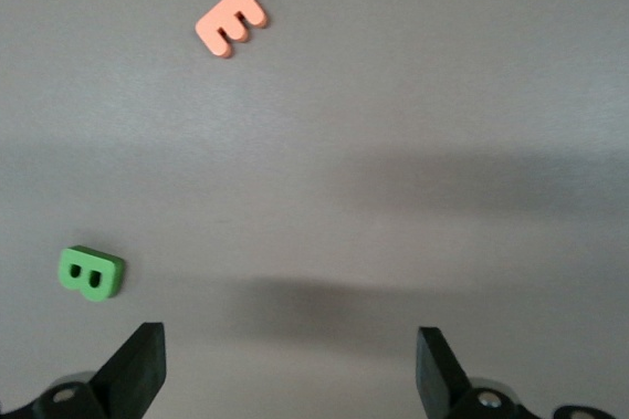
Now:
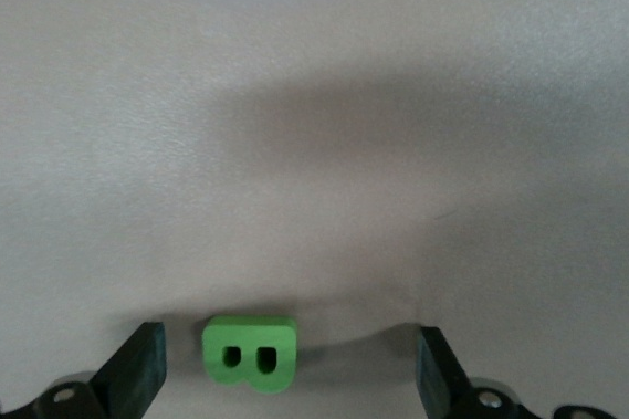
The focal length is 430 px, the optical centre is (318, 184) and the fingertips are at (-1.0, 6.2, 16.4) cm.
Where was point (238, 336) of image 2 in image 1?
[80, 259]
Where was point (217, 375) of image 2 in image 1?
[63, 280]
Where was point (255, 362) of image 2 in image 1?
[88, 278]
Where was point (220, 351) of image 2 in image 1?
[68, 265]
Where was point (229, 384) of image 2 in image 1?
[70, 288]
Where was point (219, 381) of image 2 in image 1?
[65, 284]
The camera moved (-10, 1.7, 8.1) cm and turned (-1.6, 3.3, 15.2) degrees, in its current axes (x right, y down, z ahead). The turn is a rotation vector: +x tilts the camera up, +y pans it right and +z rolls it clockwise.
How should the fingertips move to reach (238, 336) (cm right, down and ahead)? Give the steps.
Same point in image 1: (80, 259)
Lens distortion: small
With the camera's turn undone = (80, 259) rotated by (1.6, -3.3, -15.2) degrees = (76, 314)
Disparity in x = 76 − 238 = -162 px
Pixels from centre = 76 − 318 = -242 px
Depth = (focal length × move right − pixels from centre × move ahead) / disparity = (430 × (-10) − (-242) × 8.1) / (-162) = (-4300 − (-1960.2)) / (-162) = -2339.8 / (-162) = 14.4 cm
Right of the camera = (x − centre x) × depth / focal length = (238 − 318) × 14.4 / 430 = -2.7 cm
Down from the camera = (y − centre y) × depth / focal length = (336 − 184) × 14.4 / 430 = 5.1 cm
From the fingertips = (right, down, depth) − fingertips = (-2.7, 5.1, 14.4) − (-1.0, 6.2, 16.4) = (-1.7, -1.1, -2.0) cm
Between the fingers? maybe
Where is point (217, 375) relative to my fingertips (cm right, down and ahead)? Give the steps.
Same point in image 1: (63, 280)
Lens distortion: small
With the camera's turn undone = (63, 280) rotated by (1.6, -3.3, -15.2) degrees = (65, 339)
Disparity in x = 65 − 217 = -152 px
Pixels from centre = 65 − 318 = -253 px
Depth = (focal length × move right − pixels from centre × move ahead) / disparity = (430 × (-10) − (-253) × 8.1) / (-152) = (-4300 − (-2049.3)) / (-152) = -2250.7 / (-152) = 14.8 cm
Right of the camera = (x − centre x) × depth / focal length = (217 − 318) × 14.8 / 430 = -3.5 cm
Down from the camera = (y − centre y) × depth / focal length = (375 − 184) × 14.8 / 430 = 6.6 cm
From the fingertips = (right, down, depth) − fingertips = (-3.5, 6.6, 14.8) − (-1.0, 6.2, 16.4) = (-2.5, 0.4, -1.6) cm
Between the fingers? maybe
